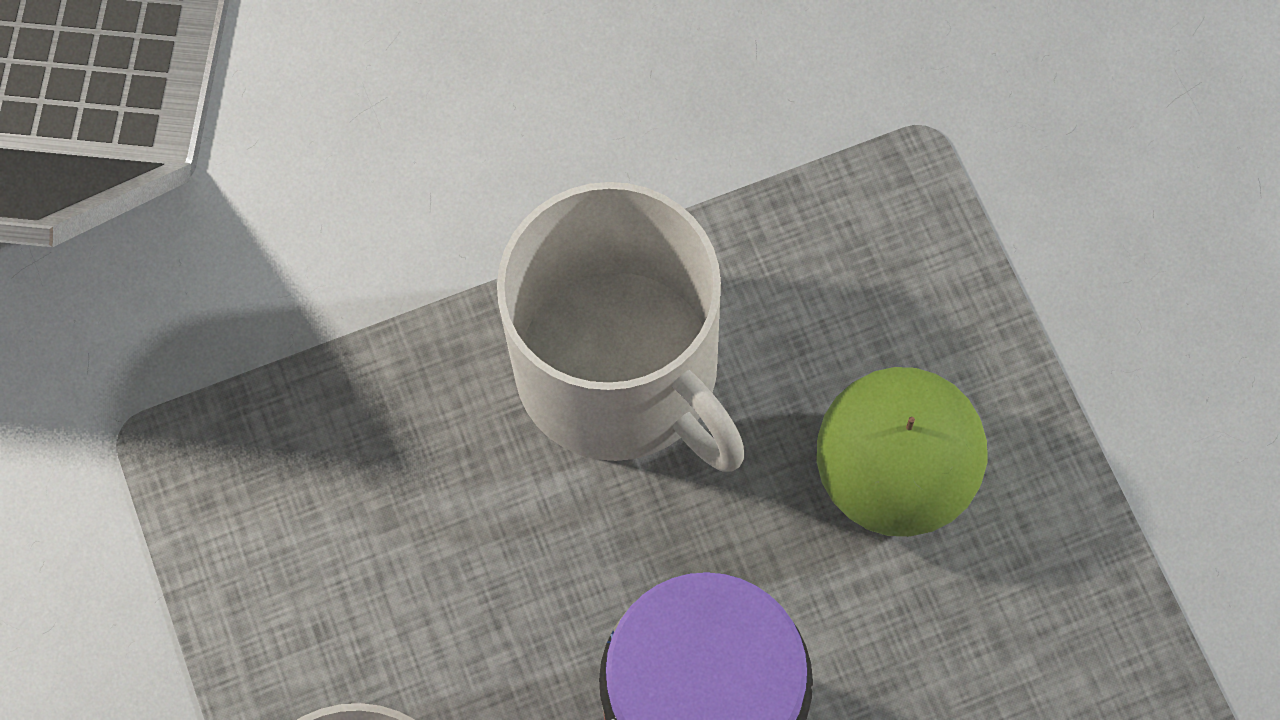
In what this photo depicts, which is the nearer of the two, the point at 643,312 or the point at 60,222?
the point at 60,222

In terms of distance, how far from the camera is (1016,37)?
100.8 centimetres

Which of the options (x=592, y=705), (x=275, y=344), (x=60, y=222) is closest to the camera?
(x=60, y=222)

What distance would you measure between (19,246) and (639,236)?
0.29 meters

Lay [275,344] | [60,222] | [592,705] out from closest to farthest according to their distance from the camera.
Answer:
[60,222] → [592,705] → [275,344]

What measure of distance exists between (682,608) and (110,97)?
394mm

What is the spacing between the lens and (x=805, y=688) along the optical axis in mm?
772

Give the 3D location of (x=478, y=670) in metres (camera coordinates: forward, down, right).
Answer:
(0.909, 0.131, -0.068)

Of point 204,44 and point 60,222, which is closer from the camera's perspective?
point 60,222

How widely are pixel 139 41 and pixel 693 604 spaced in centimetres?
40.9

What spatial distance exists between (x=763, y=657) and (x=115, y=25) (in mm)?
453

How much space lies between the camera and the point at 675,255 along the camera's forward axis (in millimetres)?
921

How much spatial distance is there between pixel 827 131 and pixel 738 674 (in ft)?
1.03

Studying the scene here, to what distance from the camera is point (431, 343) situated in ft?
3.15

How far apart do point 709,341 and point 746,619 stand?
0.14 metres

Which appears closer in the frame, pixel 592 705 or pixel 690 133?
pixel 592 705

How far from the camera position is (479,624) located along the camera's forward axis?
36.03 inches

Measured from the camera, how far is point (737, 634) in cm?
77.7

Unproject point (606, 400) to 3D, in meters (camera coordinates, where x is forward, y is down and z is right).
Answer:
(0.863, 0.016, -0.013)

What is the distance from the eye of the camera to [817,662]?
2.976ft

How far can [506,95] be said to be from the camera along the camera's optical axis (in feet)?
3.29

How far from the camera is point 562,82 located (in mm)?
1004

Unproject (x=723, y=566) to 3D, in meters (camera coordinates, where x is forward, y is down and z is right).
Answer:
(0.922, 0.088, 0.036)
